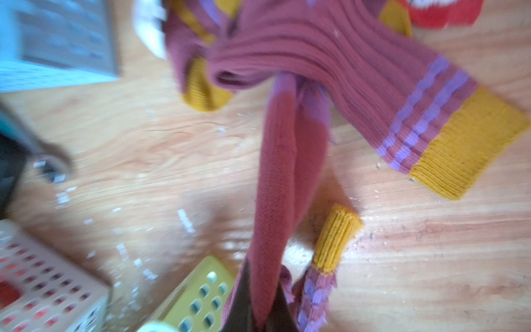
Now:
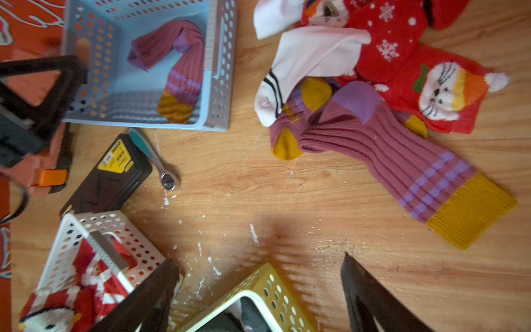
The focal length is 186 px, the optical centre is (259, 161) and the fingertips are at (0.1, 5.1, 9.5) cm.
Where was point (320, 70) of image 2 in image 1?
out of view
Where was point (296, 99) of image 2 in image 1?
[203, 1]
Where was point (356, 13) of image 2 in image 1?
out of view
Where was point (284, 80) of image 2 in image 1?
out of view
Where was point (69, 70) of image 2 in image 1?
out of view
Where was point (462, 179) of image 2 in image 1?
[458, 99]
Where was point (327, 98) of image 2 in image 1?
out of view
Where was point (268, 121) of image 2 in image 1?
[154, 38]
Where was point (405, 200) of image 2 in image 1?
[385, 146]
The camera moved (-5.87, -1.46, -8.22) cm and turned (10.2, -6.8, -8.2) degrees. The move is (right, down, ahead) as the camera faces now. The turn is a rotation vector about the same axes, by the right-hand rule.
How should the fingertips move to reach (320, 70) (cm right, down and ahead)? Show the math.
Same point in image 1: out of view, so can't triangulate
Estimated depth ~ 19.3 cm
Right of the camera ~ 6.3 cm
Down from the camera ~ -8.8 cm
From the fingertips = (right, down, depth) - fingertips = (6.3, -8.8, 19.3) - (0.1, 5.1, 9.5) = (6.2, -13.9, 9.8) cm
Between the fingers? no
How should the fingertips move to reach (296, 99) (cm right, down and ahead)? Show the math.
Same point in image 1: (203, 1)
Lens distortion: small
With the camera's turn undone = (203, 1) rotated by (-10.2, 6.8, 8.2) degrees = (249, 50)
Shift in y = 50 - 99 = -49 px
Pixels from centre = 50 - 161 = -111 px
Depth = (focal length * move down - pixels from centre * move ahead) / shift = (186 * (-1.46) - (-111) * (-8.22)) / (-49) = (-271.56 - 912.42) / (-49) = -1183.98 / (-49) = 24.2 cm
Right of the camera ~ 4.7 cm
Down from the camera ~ -7.6 cm
From the fingertips = (right, down, depth) - fingertips = (4.7, -7.6, 24.2) - (0.1, 5.1, 9.5) = (4.6, -12.7, 14.7) cm
Between the fingers? no
